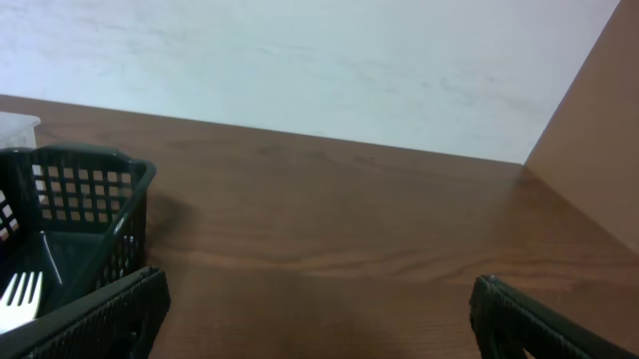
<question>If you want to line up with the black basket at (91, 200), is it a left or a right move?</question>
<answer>left</answer>
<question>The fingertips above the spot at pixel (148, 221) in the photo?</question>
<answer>No.</answer>
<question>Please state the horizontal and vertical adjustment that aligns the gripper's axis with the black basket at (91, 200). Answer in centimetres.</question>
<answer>Shift 21.8 cm left and 7.7 cm down.</answer>
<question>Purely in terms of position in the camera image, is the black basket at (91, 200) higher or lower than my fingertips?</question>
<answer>The black basket at (91, 200) is higher in the camera image.</answer>
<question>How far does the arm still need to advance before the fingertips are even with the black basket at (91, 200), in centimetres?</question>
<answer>Close to 19.9 cm.</answer>
